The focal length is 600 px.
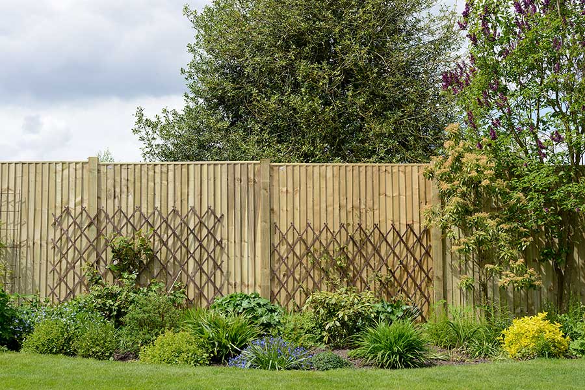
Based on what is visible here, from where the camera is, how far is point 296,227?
320 inches

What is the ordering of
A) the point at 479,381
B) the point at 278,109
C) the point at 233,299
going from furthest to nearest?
1. the point at 278,109
2. the point at 233,299
3. the point at 479,381

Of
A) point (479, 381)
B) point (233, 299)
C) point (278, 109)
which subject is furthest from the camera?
point (278, 109)

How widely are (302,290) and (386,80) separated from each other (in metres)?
6.65

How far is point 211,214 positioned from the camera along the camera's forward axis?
8.14 metres

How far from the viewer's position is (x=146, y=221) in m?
8.12

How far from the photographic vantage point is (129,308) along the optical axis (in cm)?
754

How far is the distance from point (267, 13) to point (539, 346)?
944 cm

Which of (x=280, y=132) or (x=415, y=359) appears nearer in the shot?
(x=415, y=359)

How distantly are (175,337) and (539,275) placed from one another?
5.05 m

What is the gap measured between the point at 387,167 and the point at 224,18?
7523 millimetres

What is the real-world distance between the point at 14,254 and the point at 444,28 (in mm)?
10227

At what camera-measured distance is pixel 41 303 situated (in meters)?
8.06

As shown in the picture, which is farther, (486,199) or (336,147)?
(336,147)

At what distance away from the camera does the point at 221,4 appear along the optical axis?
48.3 ft

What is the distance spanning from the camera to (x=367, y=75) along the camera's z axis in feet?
43.1

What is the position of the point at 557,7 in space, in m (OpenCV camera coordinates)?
(3.66, -2.59, 8.30)

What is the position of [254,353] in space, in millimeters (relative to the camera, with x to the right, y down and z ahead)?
(-394, 1640, 6227)

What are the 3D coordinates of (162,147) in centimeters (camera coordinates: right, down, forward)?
(-306, -113, 1416)

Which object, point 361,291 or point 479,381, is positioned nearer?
point 479,381

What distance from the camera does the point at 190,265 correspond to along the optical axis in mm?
8094

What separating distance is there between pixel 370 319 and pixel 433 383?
6.12 feet

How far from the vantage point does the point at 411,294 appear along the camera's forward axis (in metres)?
8.20
